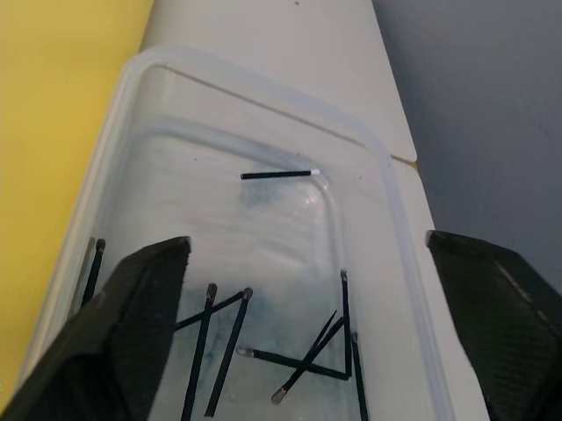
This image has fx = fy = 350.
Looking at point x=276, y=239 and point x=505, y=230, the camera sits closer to point x=276, y=239.
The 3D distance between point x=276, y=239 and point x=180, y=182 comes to 61 mm.
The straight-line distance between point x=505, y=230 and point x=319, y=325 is 236 mm.
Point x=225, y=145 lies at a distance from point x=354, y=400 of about 157 mm.
